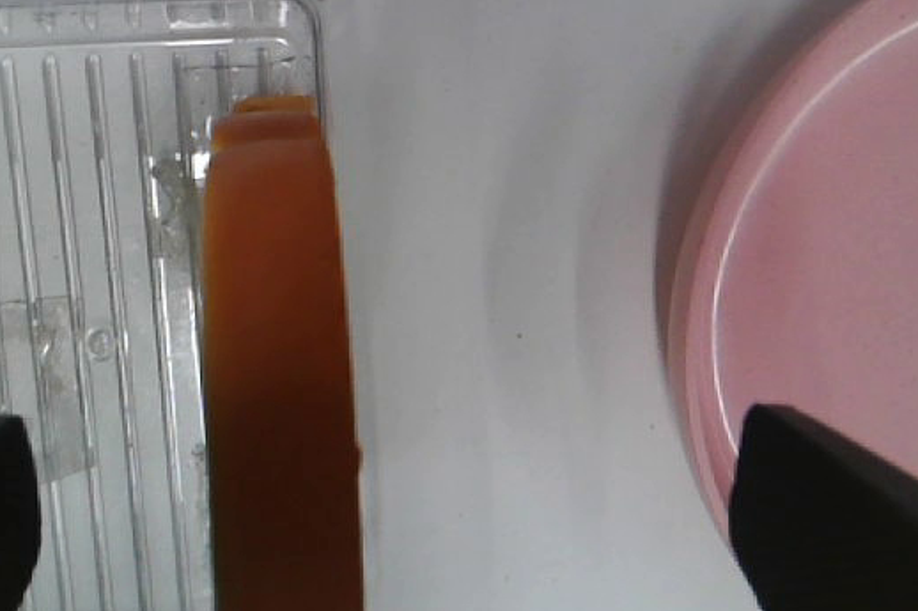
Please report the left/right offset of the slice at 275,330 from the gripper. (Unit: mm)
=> 13 left
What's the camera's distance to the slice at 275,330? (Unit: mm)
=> 106
